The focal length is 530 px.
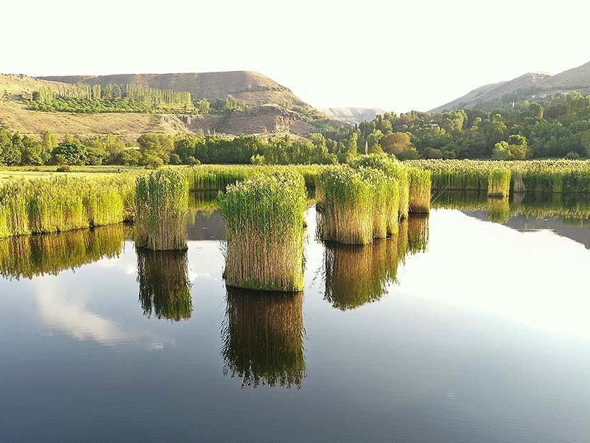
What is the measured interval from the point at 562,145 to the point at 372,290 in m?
65.4

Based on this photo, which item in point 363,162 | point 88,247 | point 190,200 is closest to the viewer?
point 88,247

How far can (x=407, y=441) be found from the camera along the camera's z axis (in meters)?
7.00

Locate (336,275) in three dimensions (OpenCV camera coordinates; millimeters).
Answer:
(1194, 1581, 15350)

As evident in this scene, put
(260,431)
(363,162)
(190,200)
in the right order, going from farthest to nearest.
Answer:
(190,200), (363,162), (260,431)

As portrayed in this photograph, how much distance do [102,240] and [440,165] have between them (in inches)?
1393

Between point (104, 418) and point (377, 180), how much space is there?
47.6ft

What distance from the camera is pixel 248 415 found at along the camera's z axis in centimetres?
756

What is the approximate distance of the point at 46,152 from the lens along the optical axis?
191 ft

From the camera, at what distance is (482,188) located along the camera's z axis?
43323 millimetres

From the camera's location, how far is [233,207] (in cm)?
1303

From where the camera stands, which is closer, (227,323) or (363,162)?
(227,323)

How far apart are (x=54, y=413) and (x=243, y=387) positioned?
2769mm

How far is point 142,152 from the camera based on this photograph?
64990mm

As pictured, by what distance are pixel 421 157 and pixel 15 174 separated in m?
52.7

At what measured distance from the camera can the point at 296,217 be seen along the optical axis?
41.8 ft

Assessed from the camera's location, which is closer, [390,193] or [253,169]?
[390,193]

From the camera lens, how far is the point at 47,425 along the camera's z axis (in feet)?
23.6

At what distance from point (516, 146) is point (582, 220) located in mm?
43335

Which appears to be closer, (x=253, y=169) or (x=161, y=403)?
(x=161, y=403)

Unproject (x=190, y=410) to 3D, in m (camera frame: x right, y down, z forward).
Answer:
(-1.52, 2.75, 7.68)

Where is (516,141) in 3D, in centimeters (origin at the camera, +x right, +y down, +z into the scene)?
(3121, -1123, 7465)

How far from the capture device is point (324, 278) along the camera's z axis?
49.4 ft
